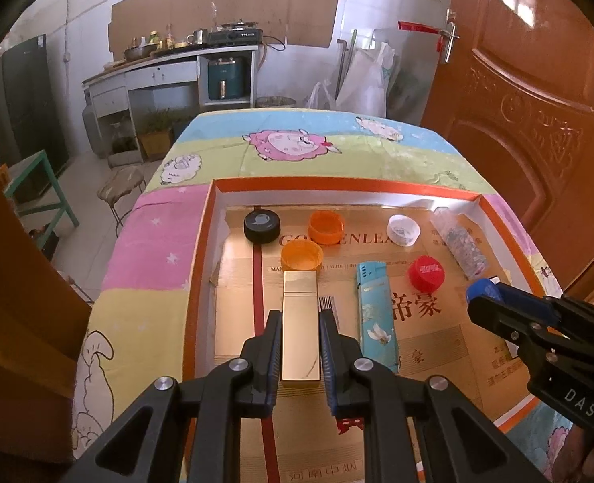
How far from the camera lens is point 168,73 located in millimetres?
1049

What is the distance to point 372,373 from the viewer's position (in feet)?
0.234

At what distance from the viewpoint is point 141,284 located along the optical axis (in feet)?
0.516

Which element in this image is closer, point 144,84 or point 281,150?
point 281,150

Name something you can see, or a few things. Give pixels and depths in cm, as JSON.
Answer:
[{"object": "gold lighter", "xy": [301, 326], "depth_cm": 11.1}, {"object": "blue cap", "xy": [483, 290], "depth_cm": 12.1}, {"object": "orange-rimmed tray", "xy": [198, 254], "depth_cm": 14.9}]

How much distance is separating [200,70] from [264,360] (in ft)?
5.132

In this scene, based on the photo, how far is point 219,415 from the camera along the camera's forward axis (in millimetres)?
53

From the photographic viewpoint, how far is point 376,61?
96.3 cm

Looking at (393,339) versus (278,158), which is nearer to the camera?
(393,339)

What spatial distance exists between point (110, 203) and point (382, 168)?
1046 mm

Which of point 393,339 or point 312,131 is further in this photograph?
point 312,131

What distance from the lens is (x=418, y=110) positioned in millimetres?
1163

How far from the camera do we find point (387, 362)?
4.82 inches

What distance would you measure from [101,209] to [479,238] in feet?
5.519

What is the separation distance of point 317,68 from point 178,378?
1.984 m

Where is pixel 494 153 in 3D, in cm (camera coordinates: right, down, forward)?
(57.6, -26.8, 51.5)

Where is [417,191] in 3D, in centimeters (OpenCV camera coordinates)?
(12.3, -5.2, 22.7)

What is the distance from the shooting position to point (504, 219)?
10.64 inches
